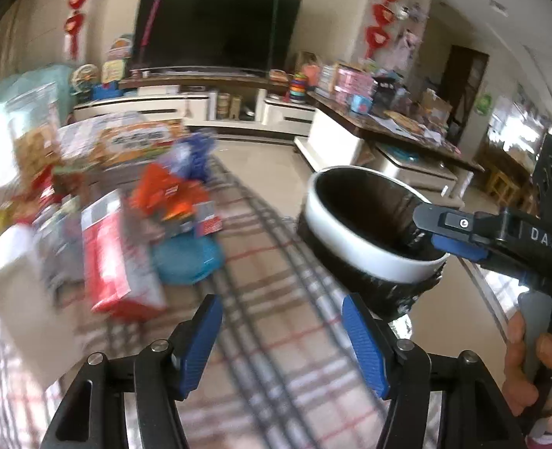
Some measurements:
nearer the camera? the surface at (452,306) or the surface at (252,60)
Reply in plain English.

the surface at (452,306)

Camera-wise, the cluttered dark-topped coffee table near (387,130) or the long white media console near (186,107), which is closer? Reply in plain English.

The cluttered dark-topped coffee table is nearer.

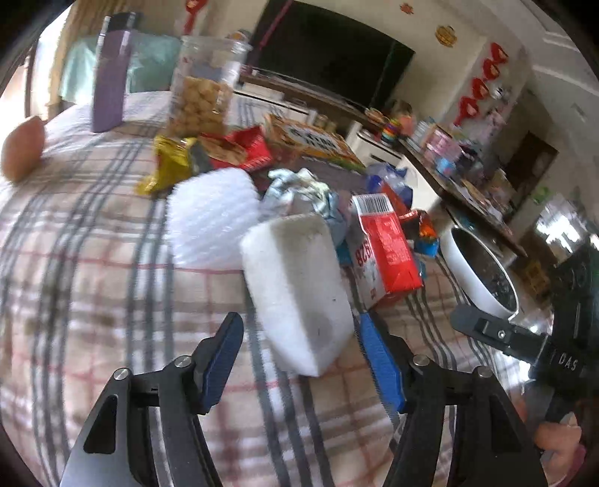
nearer the camera? the cracker box near (315,142) or the white foam block near (299,291)
Reply in plain English.

the white foam block

Camera-wise, the snack jar near (202,85) or the surface at (467,174), which is closer? Reply in plain English.

The snack jar near (202,85) is nearer.

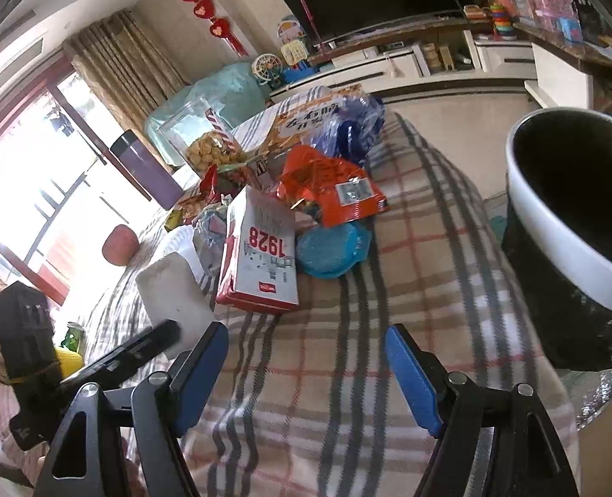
nearer the camera? the orange snack bag near (329,186) or the surface at (513,360)
Reply in plain English.

the surface at (513,360)

Camera-wise, the carton near (260,255) or the surface at (164,124), which is closer? Reply in plain English.

The carton near (260,255) is nearer.

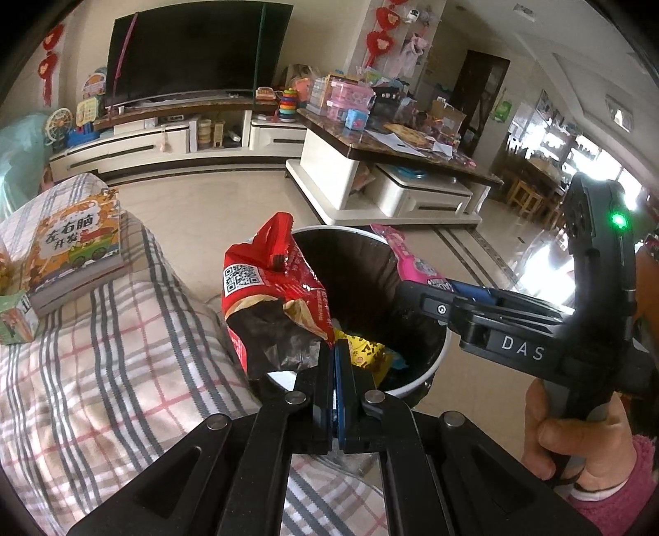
nearer the camera? the surface at (187,176) or the trash bin near (437,363)
Reply in plain English.

the trash bin near (437,363)

Camera-wise, the surface at (324,476) or the surface at (501,304), which is closer? Reply in plain English.

The surface at (324,476) is nearer.

